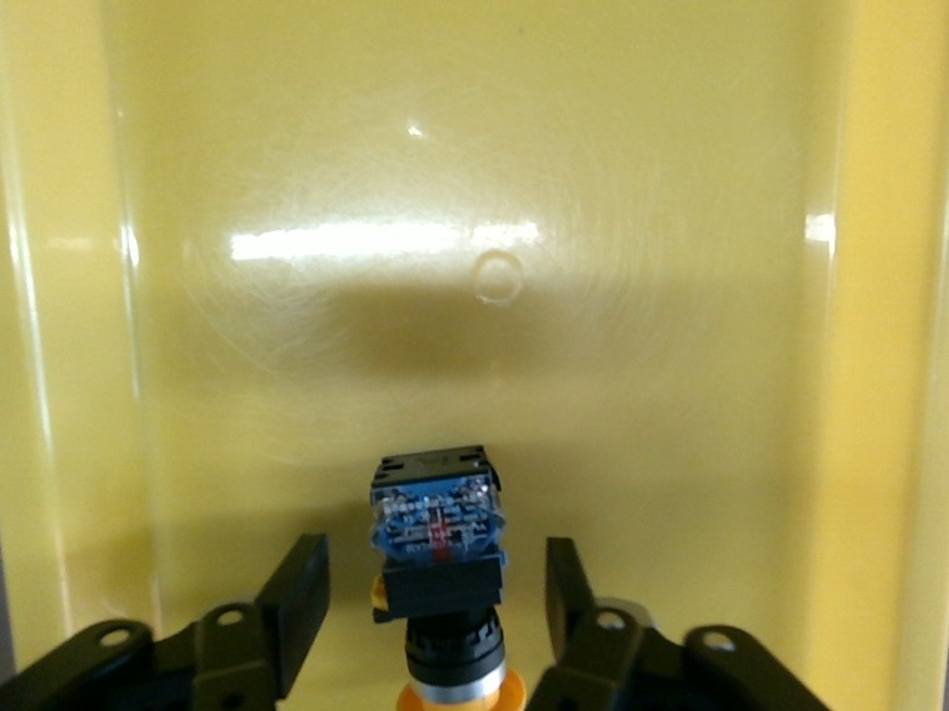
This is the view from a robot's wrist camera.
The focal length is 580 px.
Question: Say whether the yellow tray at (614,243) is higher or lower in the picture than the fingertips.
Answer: higher

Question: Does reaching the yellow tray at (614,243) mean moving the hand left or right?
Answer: right

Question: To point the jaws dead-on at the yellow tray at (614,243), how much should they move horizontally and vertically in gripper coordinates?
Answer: 53 millimetres right, 93 millimetres up

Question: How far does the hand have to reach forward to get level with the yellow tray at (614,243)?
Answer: 22 millimetres

